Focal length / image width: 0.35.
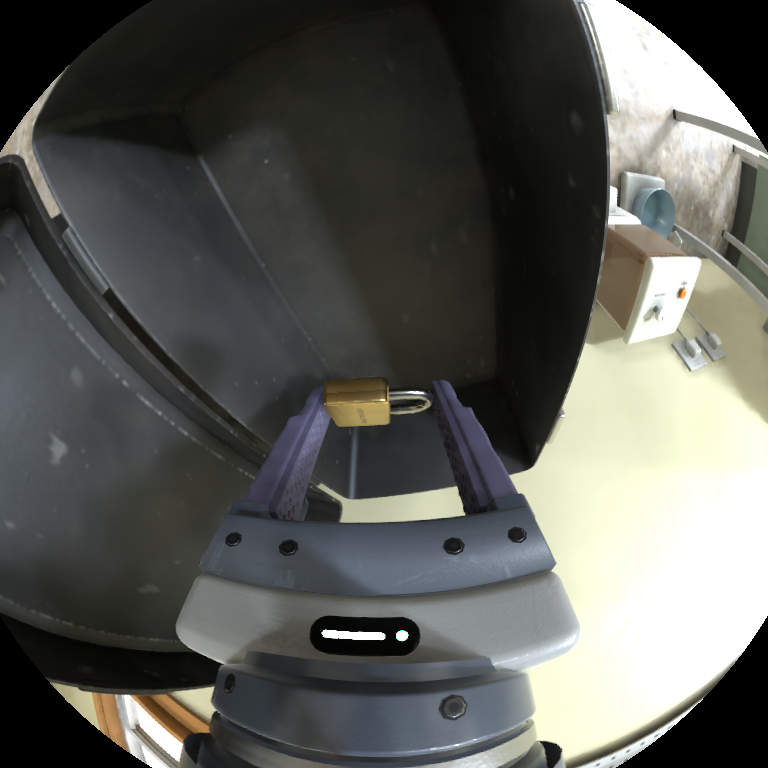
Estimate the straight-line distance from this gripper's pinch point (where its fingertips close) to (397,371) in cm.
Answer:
13.4

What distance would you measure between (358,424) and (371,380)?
0.040 meters

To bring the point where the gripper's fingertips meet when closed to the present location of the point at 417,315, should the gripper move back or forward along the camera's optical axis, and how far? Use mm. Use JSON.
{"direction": "forward", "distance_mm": 74}

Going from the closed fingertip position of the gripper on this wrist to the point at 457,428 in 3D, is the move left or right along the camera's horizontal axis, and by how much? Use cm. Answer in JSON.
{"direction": "right", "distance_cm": 3.3}

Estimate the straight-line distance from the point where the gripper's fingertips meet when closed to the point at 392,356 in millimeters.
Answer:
120

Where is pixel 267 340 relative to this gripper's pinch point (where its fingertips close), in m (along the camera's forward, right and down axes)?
(0.027, -0.089, -0.041)

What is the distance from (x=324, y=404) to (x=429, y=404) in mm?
60

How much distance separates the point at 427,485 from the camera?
269 mm

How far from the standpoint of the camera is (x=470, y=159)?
134 mm

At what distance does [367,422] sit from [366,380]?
35mm

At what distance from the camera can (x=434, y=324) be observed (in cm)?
25.0

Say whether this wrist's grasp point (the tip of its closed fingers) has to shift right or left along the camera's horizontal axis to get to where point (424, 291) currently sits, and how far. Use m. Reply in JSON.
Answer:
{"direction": "right", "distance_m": 0.037}

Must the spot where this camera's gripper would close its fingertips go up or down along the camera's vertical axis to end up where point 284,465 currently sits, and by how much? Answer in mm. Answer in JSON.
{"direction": "down", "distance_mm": 23}

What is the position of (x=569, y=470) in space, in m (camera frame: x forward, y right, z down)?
(0.333, 0.286, 0.133)

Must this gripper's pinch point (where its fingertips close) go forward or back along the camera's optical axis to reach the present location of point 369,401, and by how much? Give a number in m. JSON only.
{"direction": "back", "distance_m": 0.030}

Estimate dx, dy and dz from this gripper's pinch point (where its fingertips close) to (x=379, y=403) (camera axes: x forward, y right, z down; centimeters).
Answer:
(-2.9, -0.1, 0.3)

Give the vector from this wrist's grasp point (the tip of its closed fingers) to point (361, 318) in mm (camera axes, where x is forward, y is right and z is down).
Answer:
(75, -19, -67)

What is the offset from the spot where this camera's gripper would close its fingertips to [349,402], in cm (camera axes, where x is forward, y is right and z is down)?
(-2.9, -1.6, 0.2)

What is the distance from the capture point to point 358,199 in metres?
0.160

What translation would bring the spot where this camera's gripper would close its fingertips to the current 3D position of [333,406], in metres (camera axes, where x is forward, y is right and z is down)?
(-0.027, -0.025, 0.005)
